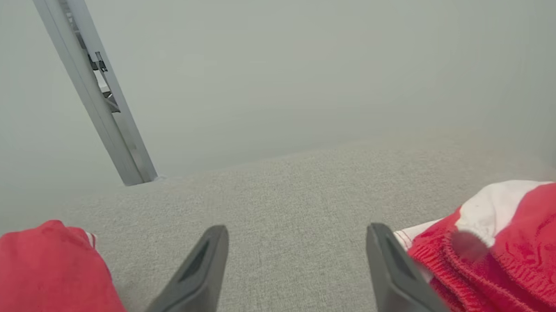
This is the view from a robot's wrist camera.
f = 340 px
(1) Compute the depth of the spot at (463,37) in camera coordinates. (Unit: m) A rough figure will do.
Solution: 0.66
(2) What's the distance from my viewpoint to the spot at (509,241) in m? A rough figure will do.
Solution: 0.19
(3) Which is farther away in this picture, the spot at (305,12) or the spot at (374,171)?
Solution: spot at (305,12)
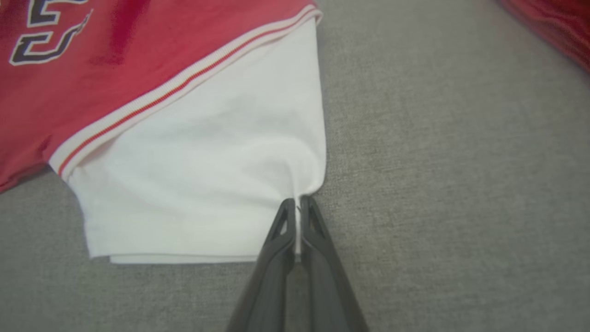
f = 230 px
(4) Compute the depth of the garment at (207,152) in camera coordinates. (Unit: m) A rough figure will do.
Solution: 0.10
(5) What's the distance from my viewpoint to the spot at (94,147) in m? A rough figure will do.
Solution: 0.11
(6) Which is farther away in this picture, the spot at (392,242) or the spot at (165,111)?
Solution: spot at (165,111)
